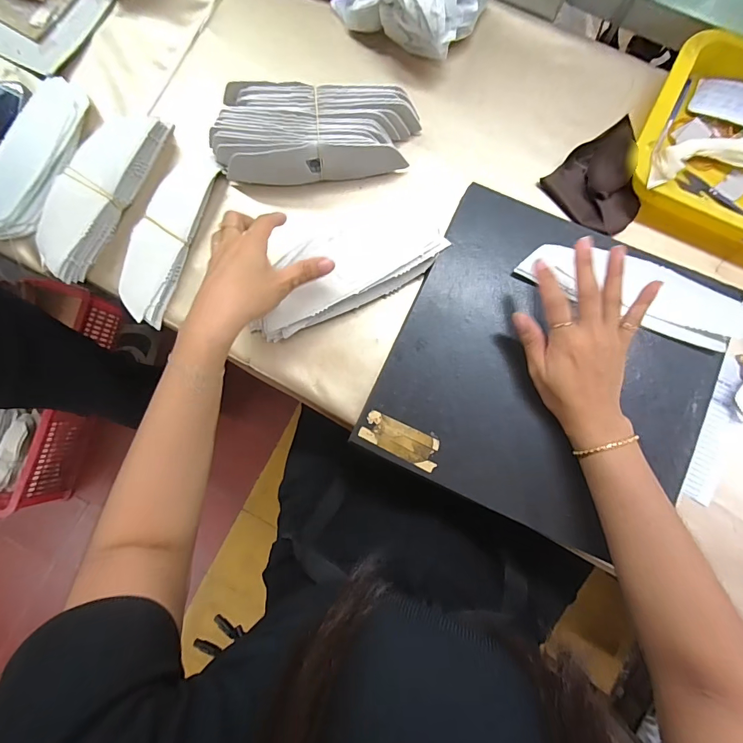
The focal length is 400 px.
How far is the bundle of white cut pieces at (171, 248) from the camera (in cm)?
45.2
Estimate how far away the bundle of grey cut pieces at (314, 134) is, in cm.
43.5
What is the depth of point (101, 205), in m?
0.423
